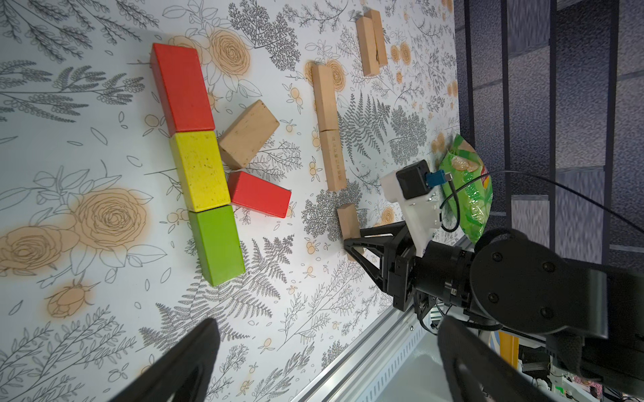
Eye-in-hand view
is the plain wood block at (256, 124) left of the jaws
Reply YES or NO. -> YES
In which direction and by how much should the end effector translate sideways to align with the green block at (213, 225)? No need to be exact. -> left by 9 centimeters
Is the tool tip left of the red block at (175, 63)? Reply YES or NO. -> NO
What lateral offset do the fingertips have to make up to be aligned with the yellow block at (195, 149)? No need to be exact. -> left by 10 centimeters
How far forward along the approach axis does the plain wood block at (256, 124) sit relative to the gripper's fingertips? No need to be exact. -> 16 centimeters
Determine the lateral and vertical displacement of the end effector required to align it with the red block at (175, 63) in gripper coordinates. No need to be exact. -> left by 11 centimeters, up by 10 centimeters
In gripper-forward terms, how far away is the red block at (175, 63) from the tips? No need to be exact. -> 13 centimeters
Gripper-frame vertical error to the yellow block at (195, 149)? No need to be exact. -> up by 4 centimeters
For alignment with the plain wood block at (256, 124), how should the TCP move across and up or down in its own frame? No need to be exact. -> left by 7 centimeters, up by 5 centimeters
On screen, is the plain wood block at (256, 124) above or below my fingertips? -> above
